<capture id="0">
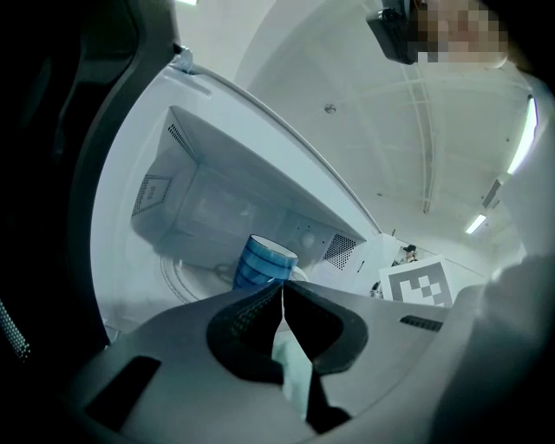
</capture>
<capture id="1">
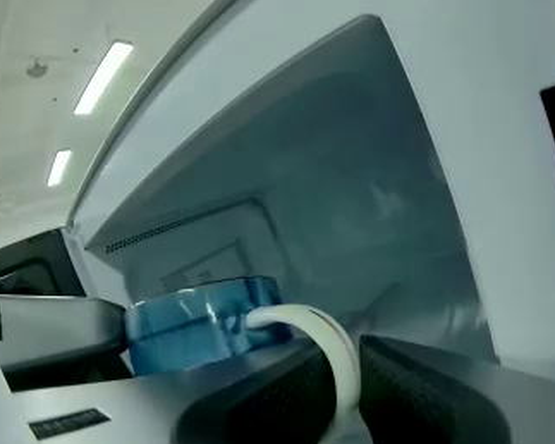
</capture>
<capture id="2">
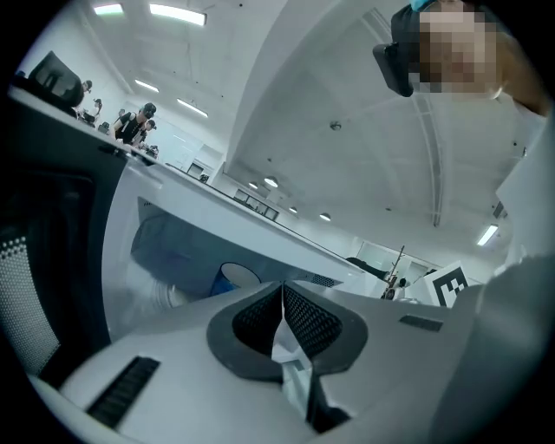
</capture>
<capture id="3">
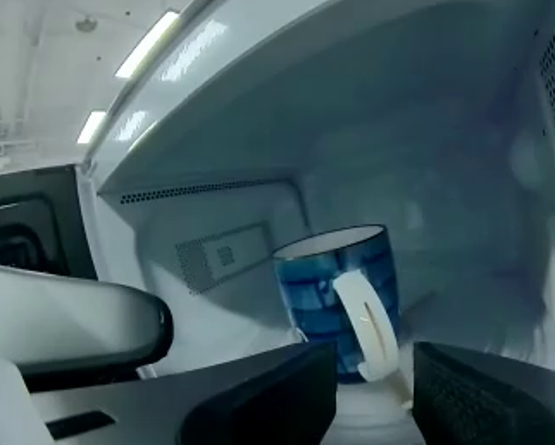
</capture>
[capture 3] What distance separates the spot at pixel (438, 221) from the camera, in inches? 10.5 in.
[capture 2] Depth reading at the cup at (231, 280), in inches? 7.2 in.
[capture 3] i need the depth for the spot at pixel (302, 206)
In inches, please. 15.1 in.
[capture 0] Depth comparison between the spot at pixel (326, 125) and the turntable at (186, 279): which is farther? The spot at pixel (326, 125).
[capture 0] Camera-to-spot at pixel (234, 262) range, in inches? 11.3 in.
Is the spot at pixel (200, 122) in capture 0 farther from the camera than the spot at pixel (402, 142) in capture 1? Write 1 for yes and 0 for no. 0
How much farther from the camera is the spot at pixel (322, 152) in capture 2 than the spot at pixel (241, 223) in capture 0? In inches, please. 107.4 in.
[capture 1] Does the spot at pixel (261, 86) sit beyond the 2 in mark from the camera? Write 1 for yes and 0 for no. 1
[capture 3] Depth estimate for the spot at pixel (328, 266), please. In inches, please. 5.2 in.
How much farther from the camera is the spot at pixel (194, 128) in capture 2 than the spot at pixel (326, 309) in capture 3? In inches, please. 134.2 in.
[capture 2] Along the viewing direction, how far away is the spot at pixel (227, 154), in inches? 140.4 in.
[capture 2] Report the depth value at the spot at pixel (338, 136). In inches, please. 96.6 in.
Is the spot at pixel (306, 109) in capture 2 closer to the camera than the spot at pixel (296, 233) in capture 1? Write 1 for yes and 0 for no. 0
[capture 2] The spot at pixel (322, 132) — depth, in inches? 100.2 in.
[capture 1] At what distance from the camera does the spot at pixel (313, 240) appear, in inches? 15.7 in.
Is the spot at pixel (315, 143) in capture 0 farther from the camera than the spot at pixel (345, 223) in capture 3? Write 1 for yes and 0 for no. 1
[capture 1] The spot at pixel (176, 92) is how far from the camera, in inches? 3.6 in.
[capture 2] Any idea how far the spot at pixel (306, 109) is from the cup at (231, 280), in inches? 124.5 in.
